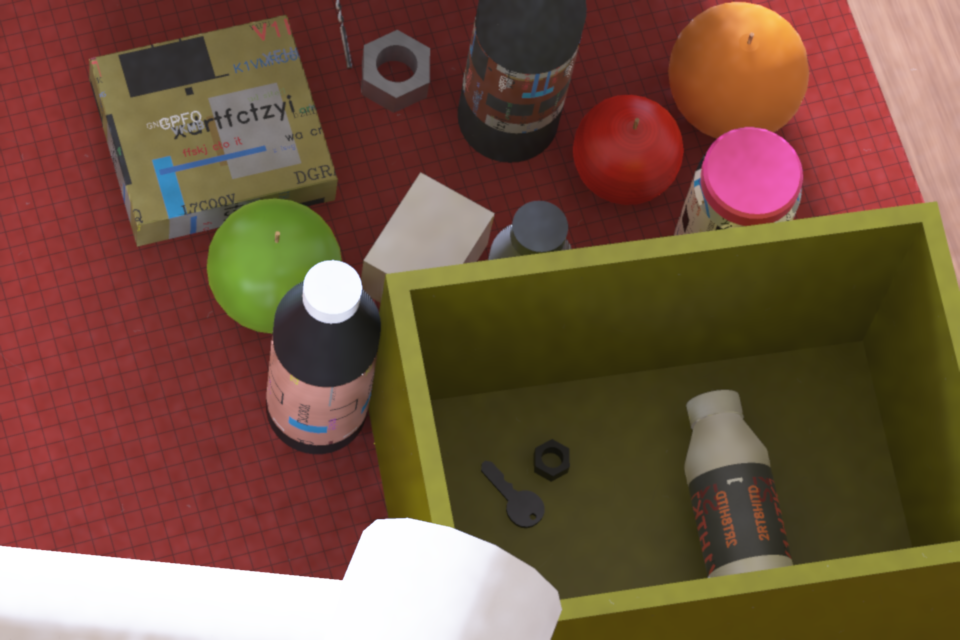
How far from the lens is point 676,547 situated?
1973 millimetres

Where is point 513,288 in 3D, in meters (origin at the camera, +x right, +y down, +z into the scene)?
(0.018, -0.017, 1.861)

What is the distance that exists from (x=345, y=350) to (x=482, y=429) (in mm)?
156

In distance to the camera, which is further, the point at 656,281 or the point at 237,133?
the point at 237,133

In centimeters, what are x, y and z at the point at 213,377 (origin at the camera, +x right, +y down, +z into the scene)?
(-15.1, 3.2, 199.0)

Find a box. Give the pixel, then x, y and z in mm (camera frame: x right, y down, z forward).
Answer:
(211,128), at (-154, -110, 2017)

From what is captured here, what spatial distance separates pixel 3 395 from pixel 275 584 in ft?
1.331

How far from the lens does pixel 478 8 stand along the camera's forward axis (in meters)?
1.943

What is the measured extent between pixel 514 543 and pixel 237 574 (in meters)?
0.352

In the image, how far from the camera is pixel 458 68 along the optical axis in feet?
6.824

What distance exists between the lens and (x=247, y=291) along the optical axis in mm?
1950

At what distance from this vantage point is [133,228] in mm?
2012

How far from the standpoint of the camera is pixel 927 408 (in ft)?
6.290

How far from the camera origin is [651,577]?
196.5 cm

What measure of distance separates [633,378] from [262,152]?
0.248m

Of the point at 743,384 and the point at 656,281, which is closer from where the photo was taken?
the point at 656,281

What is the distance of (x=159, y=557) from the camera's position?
6.385 feet
